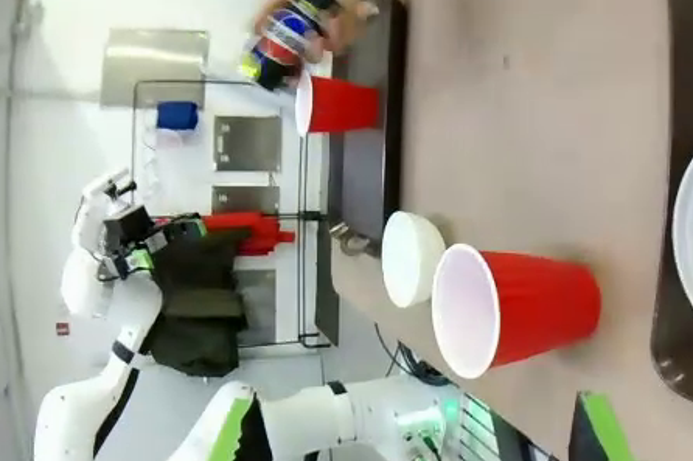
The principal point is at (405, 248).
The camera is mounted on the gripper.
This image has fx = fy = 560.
> Write the position of the red cup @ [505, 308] relative to the camera as x, y, z, in centimeters, using the axes x forward, y left, z up.
(36.5, -6.6, -3.9)
